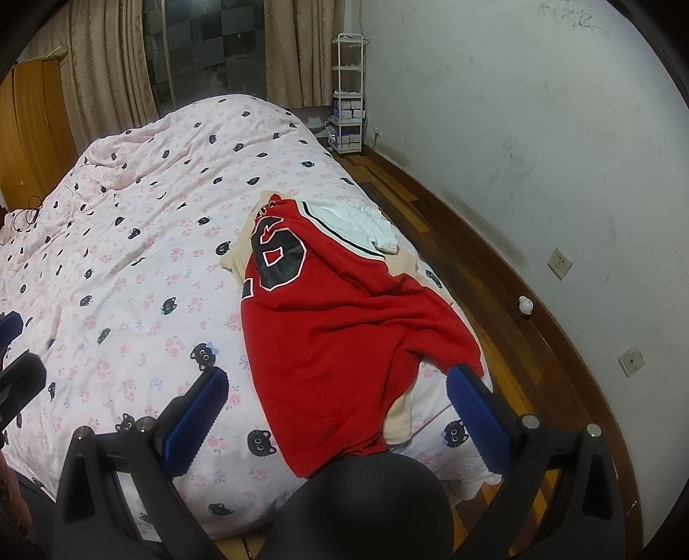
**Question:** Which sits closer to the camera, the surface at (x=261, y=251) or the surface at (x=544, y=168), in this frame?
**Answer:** surface at (x=261, y=251)

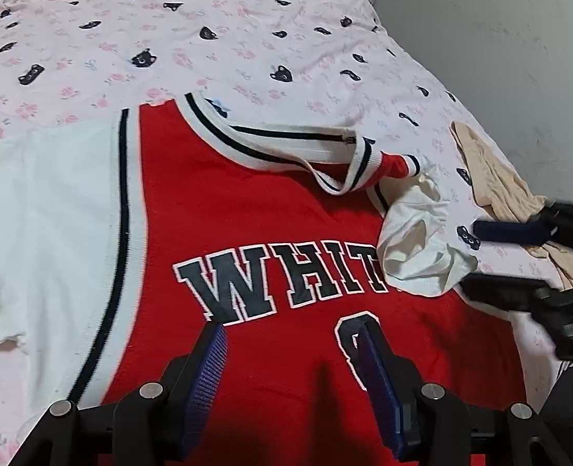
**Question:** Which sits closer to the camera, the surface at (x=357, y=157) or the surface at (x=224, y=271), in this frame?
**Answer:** surface at (x=224, y=271)

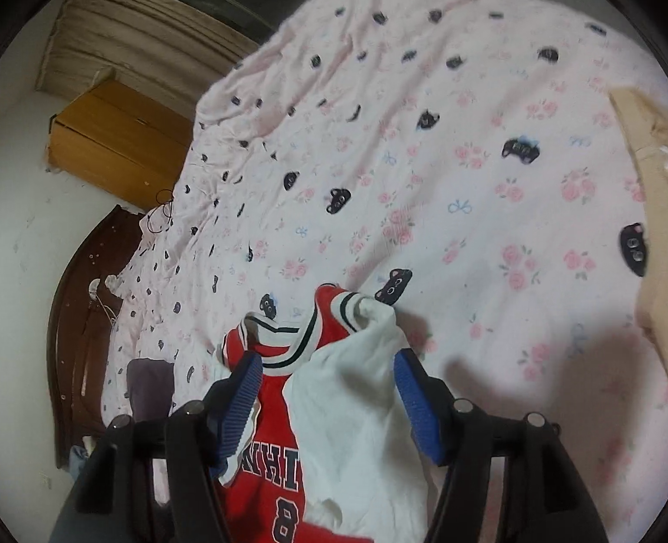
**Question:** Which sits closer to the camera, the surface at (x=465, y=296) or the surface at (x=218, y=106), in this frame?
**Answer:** surface at (x=465, y=296)

